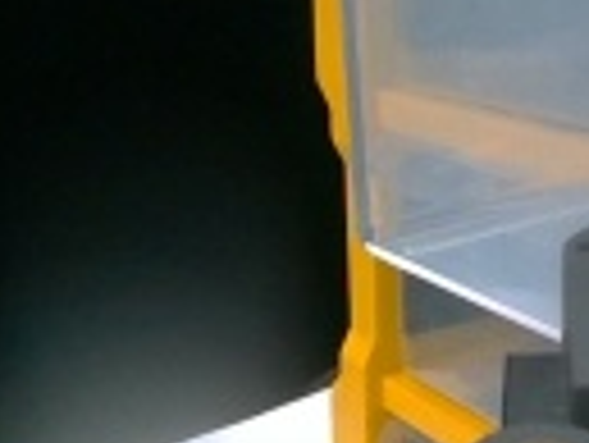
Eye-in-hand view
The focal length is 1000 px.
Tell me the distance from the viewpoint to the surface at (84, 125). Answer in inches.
50.4 in
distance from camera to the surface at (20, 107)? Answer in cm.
124.2 cm
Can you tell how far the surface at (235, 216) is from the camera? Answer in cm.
140.4 cm
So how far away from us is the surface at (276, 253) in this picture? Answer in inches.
56.9 in
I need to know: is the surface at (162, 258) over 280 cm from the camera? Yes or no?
No
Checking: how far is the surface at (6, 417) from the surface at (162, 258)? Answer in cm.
25.7 cm
